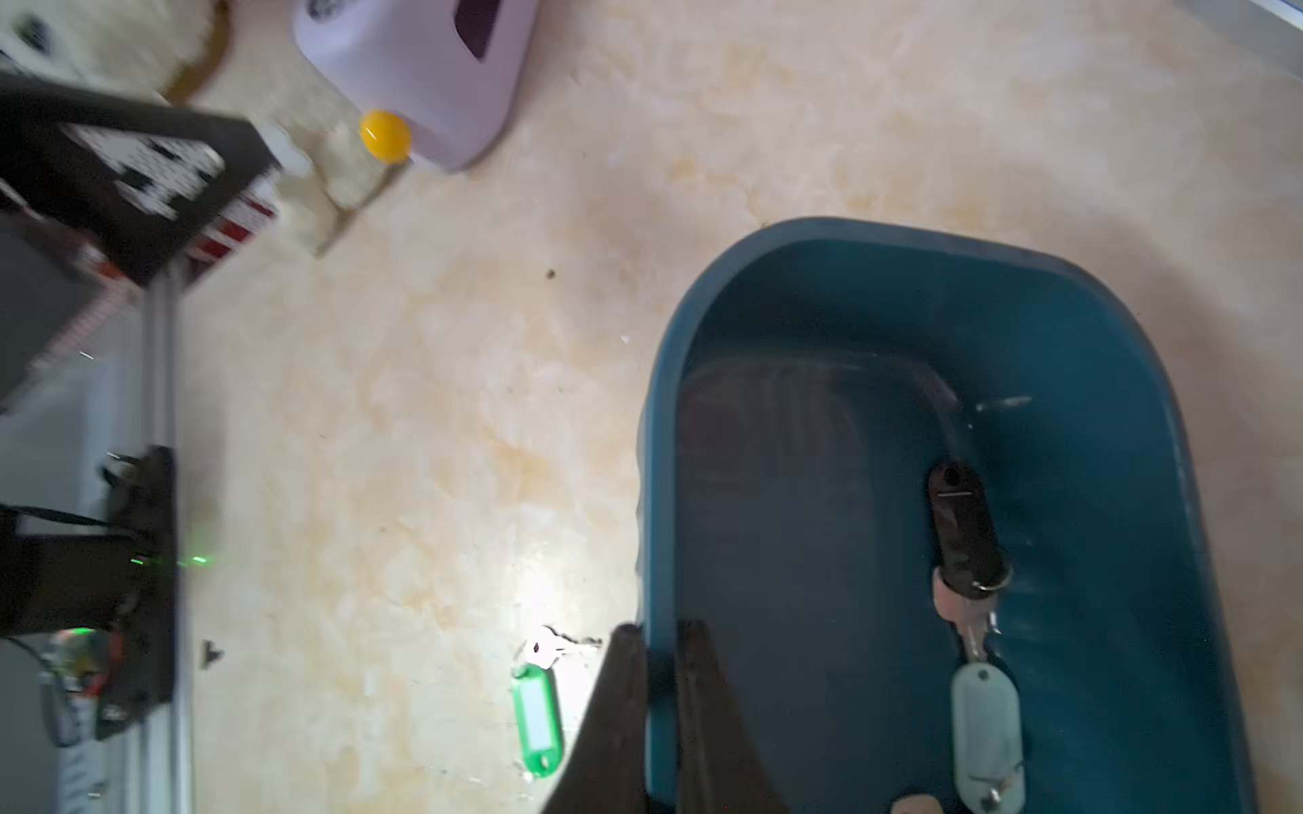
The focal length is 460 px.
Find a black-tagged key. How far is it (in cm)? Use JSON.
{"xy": [962, 521], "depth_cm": 18.1}
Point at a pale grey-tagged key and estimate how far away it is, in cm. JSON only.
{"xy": [988, 726], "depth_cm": 17.4}
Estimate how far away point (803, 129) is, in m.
0.28
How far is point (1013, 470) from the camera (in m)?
0.18
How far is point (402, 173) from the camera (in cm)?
39.8
